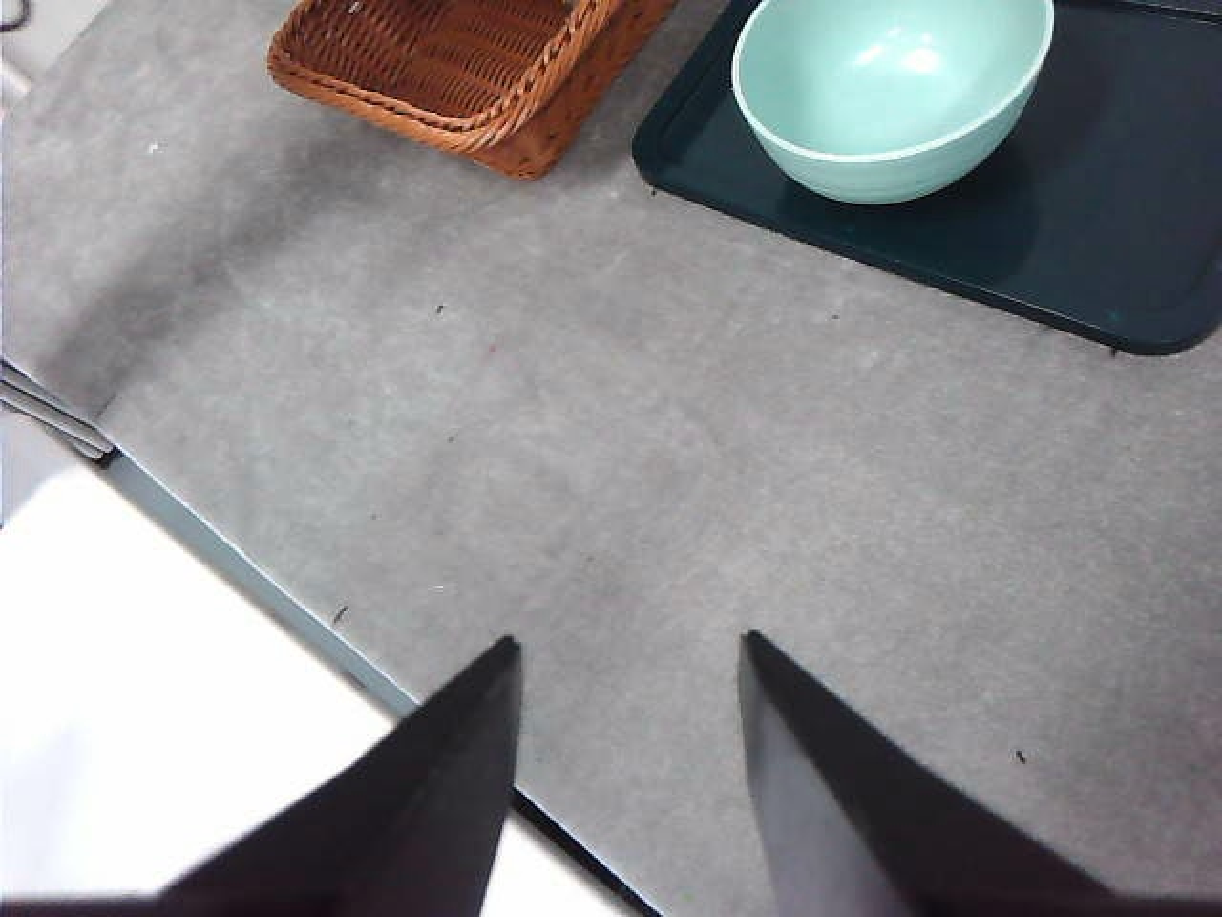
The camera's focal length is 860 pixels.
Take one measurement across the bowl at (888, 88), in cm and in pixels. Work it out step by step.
True size ≈ 10.5 cm
Edge pixels: (737, 103), (1026, 103)
Size in pixels = 1026 - 737 = 289 px
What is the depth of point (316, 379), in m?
0.446
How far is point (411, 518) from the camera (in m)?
0.389
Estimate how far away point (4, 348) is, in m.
0.548
